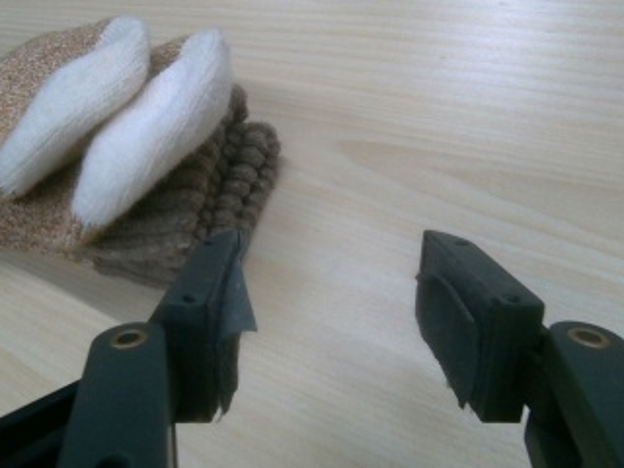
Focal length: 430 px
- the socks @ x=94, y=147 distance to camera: 14.5 centimetres
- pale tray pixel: no pale tray visible
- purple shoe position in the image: can't see any purple shoe
